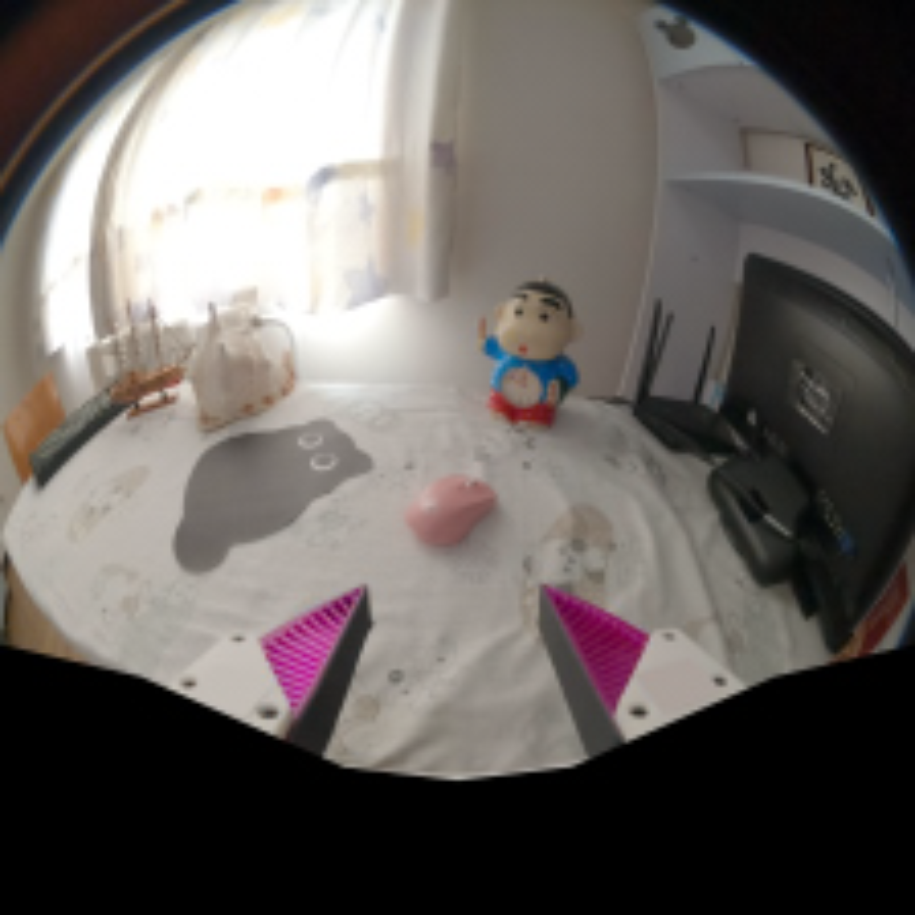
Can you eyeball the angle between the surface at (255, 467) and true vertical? 88 deg
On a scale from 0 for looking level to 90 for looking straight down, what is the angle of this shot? 36 deg
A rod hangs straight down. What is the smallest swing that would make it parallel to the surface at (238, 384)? 2 deg
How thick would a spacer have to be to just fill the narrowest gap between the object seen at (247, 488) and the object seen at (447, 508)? 10.7 cm
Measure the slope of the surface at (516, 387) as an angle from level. 89 deg
